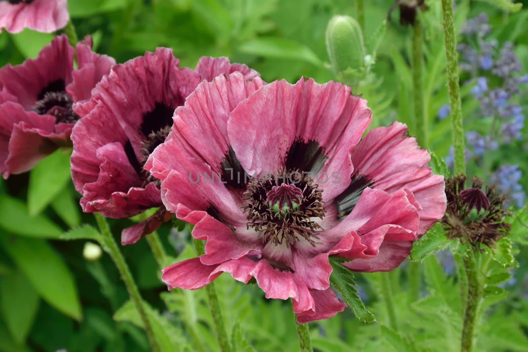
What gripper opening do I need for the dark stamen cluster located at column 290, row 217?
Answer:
About 3.4 cm.
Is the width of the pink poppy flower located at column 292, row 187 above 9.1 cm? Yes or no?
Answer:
Yes.
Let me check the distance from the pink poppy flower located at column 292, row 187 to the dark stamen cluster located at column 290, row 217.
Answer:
About 1.3 cm.
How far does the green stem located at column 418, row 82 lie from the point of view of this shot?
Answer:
About 50.8 cm.
